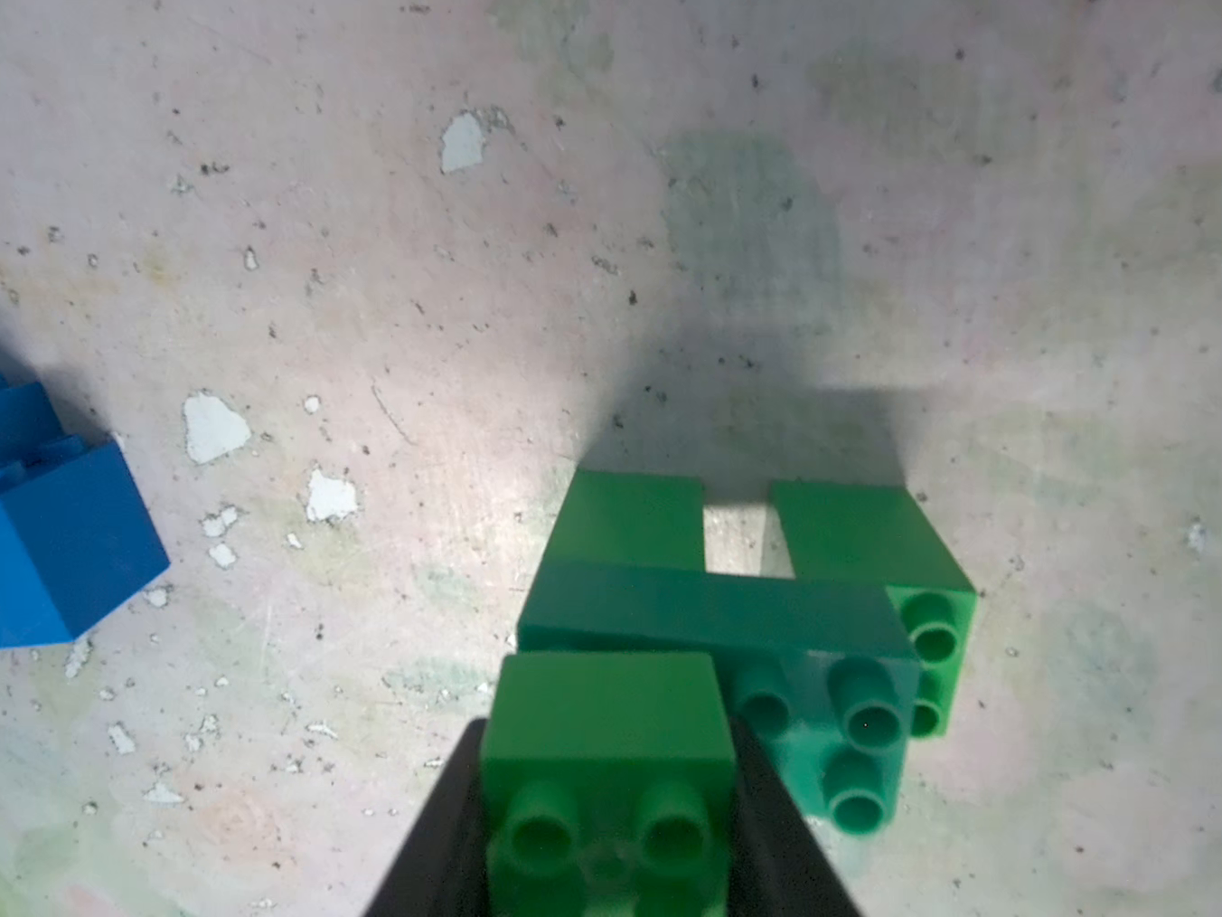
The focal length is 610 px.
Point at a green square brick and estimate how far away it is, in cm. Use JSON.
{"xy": [606, 738], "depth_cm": 7.3}
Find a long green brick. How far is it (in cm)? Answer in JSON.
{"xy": [859, 534], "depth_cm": 12.7}
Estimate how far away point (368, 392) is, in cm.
15.5
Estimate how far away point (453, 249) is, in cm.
14.1
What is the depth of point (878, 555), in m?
0.120
